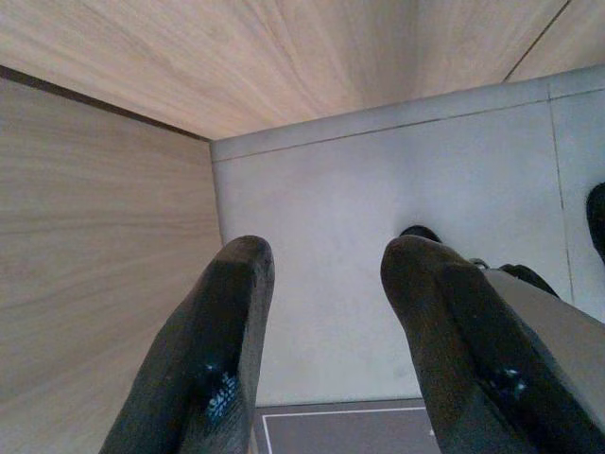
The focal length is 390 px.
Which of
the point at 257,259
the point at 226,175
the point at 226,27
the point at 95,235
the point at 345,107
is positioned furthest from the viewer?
the point at 226,175

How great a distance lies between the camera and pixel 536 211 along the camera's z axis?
0.623 meters

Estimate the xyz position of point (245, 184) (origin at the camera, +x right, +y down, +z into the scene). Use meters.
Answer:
(-0.112, -0.078, 0.729)

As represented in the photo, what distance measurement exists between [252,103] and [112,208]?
0.737ft

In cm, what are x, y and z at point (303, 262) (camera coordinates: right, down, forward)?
(-0.1, 6.7, 71.4)

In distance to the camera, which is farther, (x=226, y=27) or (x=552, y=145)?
(x=552, y=145)

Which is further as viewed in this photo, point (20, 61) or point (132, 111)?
point (132, 111)

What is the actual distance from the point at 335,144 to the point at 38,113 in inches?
17.43

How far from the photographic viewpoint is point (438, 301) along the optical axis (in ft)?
0.228

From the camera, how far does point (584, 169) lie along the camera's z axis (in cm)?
60.5

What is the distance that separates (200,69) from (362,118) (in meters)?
0.351

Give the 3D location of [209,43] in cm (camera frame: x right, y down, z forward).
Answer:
(-8.3, -15.9, 33.2)

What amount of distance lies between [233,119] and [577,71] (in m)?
0.539

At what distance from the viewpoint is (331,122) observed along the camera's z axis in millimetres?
682

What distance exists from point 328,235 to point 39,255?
1.471 ft

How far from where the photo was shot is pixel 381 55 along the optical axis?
1.375 ft

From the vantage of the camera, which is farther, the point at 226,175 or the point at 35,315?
the point at 226,175

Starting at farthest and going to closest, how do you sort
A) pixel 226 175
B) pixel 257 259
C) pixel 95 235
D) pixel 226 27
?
pixel 226 175 > pixel 95 235 > pixel 226 27 > pixel 257 259

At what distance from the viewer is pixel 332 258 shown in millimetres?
700

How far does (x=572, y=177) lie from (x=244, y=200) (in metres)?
0.557

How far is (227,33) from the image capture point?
12.66 inches

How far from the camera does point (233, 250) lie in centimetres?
8.8

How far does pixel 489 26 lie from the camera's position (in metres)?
0.381
